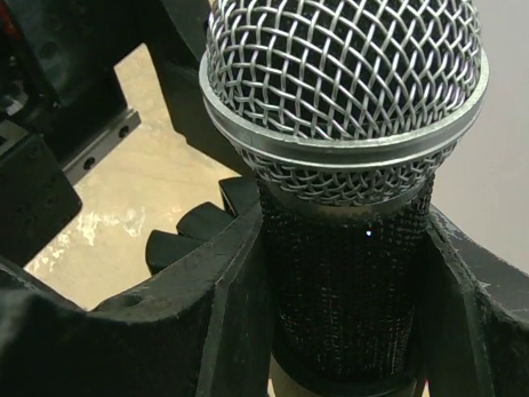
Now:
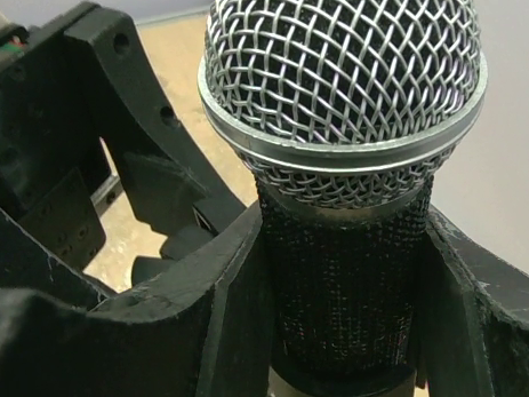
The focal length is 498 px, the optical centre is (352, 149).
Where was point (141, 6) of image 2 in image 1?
out of view
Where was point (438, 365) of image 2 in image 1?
on the gripper
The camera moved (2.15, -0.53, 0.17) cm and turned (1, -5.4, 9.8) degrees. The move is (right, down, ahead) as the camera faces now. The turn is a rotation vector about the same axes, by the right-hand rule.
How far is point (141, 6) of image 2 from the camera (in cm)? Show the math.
Match in image 1: out of view, so can't triangulate
Estimated depth ≈ 73.5 cm
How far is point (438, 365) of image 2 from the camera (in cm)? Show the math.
Match in image 1: it moves with the camera, so can't triangulate
Estimated depth ≈ 10.1 cm
